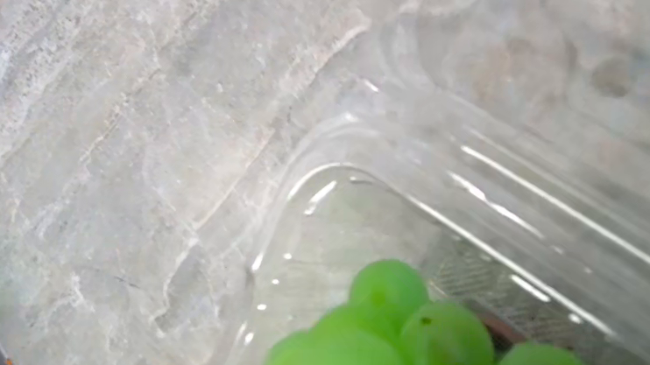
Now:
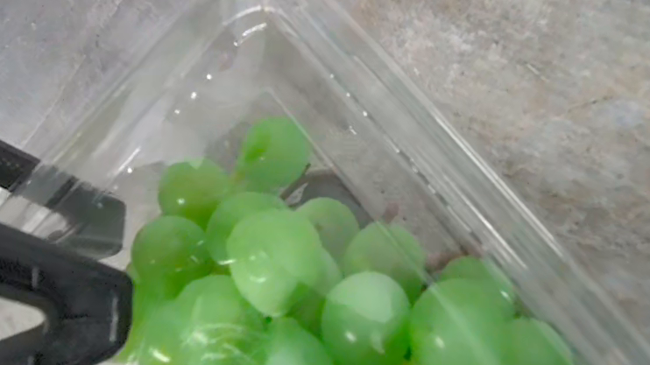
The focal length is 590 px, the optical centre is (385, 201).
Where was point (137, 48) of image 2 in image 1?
[335, 132]
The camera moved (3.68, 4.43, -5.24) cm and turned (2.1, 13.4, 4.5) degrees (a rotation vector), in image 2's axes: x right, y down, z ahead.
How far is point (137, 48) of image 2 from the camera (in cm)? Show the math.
In image 1: (335, 132)
Lens distortion: small, but non-square pixels can throw off triangulation
Depth by eye ≈ 22.6 cm
